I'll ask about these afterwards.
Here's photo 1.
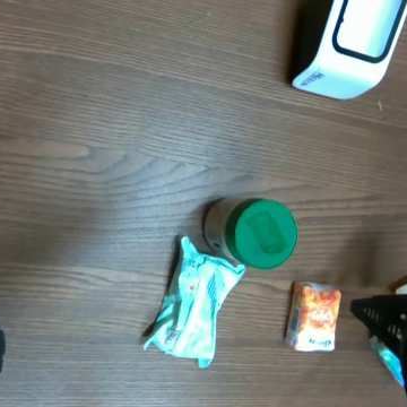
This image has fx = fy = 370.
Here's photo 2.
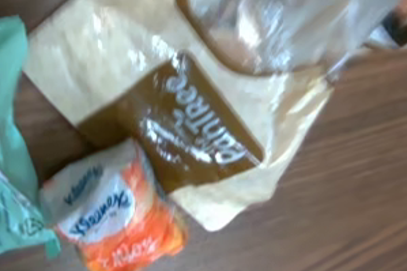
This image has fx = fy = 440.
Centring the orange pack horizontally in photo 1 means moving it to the left.
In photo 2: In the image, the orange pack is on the left.
